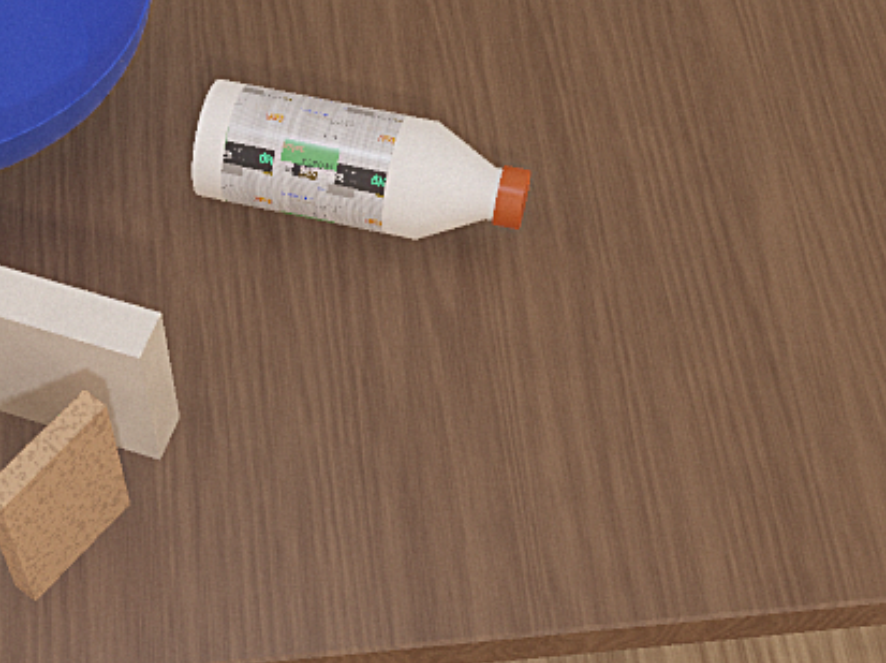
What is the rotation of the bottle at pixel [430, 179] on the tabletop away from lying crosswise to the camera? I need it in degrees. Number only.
13

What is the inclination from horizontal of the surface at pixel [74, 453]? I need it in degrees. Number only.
89

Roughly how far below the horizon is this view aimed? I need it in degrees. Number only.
57

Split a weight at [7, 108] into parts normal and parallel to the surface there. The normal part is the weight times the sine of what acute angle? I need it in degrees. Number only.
90

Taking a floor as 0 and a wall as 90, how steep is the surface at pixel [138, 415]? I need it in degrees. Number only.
90

